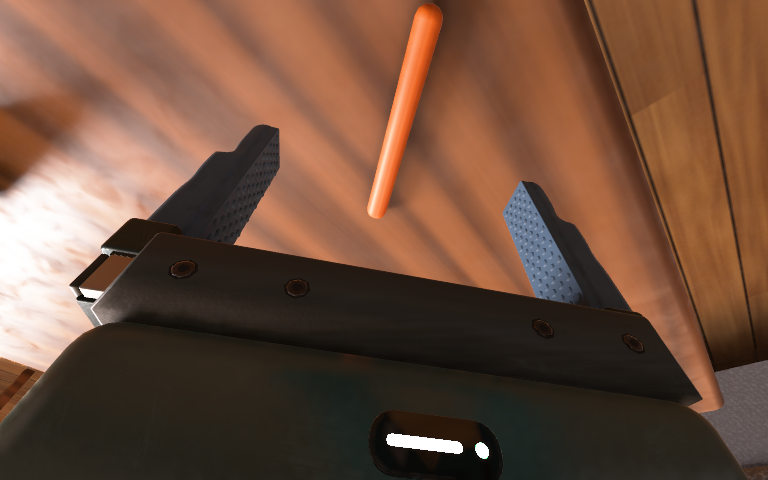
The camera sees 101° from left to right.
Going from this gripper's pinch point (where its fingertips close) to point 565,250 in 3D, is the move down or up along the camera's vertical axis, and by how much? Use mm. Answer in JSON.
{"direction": "down", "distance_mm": 35}

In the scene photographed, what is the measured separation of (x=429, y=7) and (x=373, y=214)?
0.12 m

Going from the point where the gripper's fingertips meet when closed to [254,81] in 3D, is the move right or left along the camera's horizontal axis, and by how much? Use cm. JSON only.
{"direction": "left", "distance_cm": 8.2}

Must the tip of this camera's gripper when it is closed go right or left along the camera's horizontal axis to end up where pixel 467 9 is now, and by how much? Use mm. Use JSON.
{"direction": "right", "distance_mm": 34}

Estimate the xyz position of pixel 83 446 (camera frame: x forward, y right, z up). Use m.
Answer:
(0.037, -0.035, -0.024)

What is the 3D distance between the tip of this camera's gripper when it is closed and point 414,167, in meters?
0.07

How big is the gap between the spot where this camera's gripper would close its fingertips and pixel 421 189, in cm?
7.9

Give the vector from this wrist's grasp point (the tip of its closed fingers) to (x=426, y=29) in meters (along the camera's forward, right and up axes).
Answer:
(0.003, 0.013, 0.070)

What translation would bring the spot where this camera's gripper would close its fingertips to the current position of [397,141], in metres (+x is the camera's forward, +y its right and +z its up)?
(0.040, 0.001, 0.028)

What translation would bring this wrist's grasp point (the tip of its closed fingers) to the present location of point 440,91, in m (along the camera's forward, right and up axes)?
(0.033, 0.025, 0.054)

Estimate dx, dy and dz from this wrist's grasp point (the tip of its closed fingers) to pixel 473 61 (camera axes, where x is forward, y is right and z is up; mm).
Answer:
(23, 41, 65)

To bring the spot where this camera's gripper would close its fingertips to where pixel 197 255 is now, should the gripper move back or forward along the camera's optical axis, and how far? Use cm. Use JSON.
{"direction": "back", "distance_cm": 8.8}

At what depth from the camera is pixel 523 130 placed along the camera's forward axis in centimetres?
19.5

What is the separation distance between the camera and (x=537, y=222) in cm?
12.8

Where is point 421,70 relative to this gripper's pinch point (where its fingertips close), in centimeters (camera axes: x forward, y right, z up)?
(1.5, 1.2, 5.7)

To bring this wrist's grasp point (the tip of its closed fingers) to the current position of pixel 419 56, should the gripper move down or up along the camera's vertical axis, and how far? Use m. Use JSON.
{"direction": "up", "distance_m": 0.061}

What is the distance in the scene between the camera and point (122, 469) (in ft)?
0.12

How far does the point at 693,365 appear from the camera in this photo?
0.36 m
